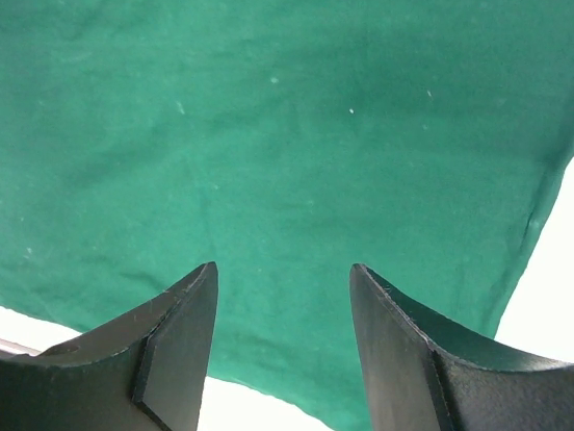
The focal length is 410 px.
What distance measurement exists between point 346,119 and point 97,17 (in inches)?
5.38

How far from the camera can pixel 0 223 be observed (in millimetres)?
369

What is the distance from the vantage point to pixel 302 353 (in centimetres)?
30.6

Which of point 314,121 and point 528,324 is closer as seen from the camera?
point 314,121

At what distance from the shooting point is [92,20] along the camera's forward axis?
0.684ft

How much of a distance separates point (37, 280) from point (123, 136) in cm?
24.2

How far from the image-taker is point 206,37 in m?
0.192

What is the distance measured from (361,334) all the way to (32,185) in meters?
0.300

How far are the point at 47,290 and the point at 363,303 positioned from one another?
39.4cm

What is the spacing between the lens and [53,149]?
0.929 feet

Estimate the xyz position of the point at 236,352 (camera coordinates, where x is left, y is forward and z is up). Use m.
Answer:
(0.041, 0.333, -0.112)

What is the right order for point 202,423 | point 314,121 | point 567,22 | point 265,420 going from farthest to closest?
point 202,423
point 265,420
point 314,121
point 567,22

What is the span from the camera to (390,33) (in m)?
0.164

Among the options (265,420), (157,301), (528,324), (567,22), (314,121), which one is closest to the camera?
(157,301)

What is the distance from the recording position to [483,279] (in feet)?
0.699

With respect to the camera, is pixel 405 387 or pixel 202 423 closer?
pixel 405 387

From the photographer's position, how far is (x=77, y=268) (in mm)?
362

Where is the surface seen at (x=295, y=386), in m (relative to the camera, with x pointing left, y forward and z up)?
(-0.007, 0.330, -0.139)

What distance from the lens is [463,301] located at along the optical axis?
0.226m

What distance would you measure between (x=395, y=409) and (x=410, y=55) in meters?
0.135

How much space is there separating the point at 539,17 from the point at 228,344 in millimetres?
292

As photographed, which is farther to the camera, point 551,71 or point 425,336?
point 551,71

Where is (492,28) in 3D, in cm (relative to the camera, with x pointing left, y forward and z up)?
(-7.6, 15.0, 6.9)
